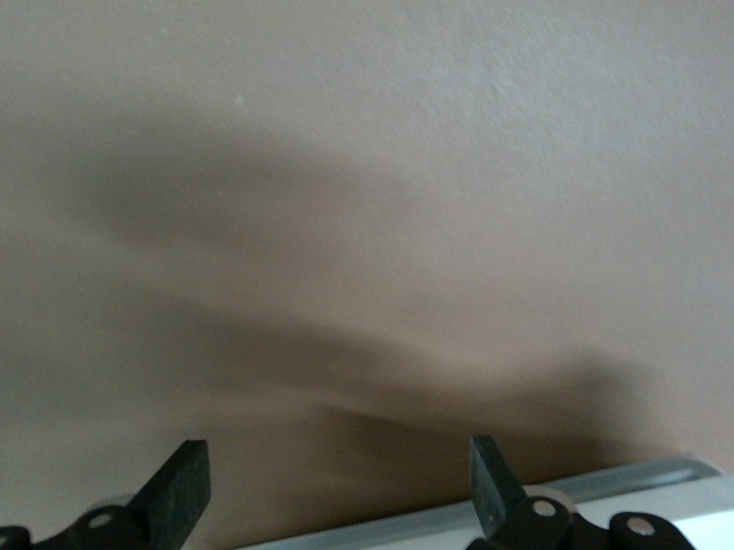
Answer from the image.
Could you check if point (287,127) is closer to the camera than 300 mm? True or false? true
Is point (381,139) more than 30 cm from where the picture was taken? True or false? false
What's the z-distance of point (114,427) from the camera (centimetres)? ~20.7 cm
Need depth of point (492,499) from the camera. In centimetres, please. ~12.0 cm
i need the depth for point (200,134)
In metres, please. ~0.165 m
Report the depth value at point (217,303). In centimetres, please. ~18.8 cm
